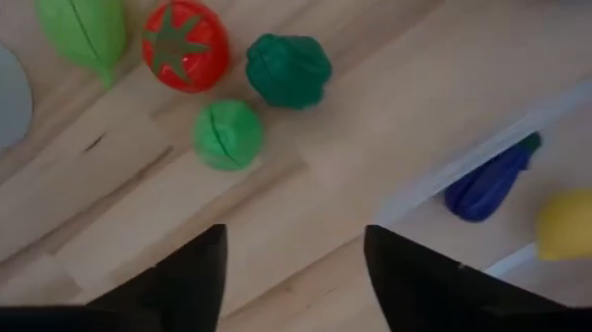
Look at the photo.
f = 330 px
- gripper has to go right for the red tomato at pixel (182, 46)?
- no
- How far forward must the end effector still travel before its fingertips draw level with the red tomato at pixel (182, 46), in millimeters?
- 110mm
